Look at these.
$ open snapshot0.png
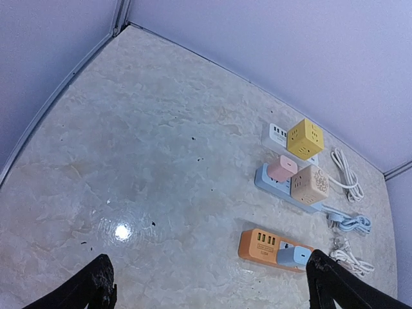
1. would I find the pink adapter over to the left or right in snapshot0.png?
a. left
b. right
b.
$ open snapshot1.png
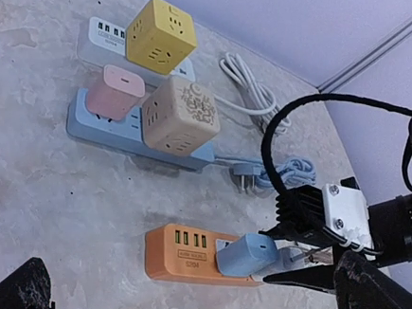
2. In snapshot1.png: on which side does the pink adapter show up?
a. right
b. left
b.
